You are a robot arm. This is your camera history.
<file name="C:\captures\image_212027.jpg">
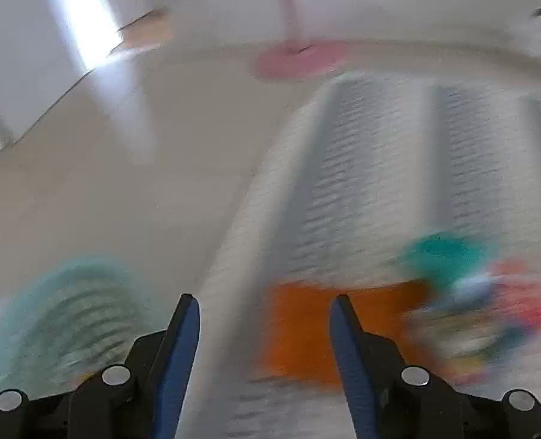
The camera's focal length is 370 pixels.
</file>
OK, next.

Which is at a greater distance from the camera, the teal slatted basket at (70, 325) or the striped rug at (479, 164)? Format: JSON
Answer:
{"result": "teal slatted basket"}
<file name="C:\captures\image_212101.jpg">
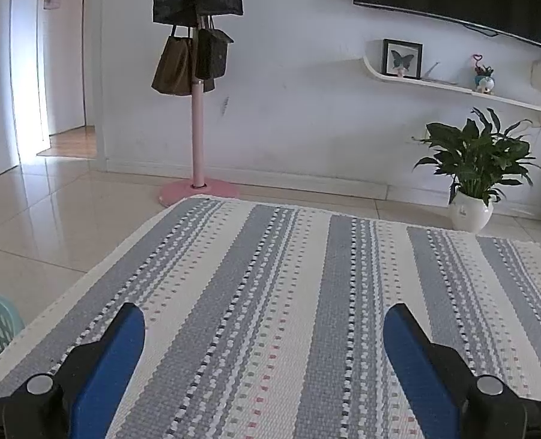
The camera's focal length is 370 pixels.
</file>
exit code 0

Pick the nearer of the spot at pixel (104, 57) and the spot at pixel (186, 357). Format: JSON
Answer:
{"result": "spot at pixel (186, 357)"}
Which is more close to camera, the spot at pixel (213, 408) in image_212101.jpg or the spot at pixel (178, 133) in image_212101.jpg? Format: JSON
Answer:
{"result": "spot at pixel (213, 408) in image_212101.jpg"}
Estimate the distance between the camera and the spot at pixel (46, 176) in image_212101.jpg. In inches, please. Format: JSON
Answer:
{"result_in": 74.6}
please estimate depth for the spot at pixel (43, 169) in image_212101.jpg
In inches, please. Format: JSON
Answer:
{"result_in": 79.9}
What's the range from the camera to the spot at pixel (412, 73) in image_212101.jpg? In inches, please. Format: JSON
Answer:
{"result_in": 58.9}
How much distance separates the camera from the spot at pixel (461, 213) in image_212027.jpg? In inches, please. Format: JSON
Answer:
{"result_in": 11.1}
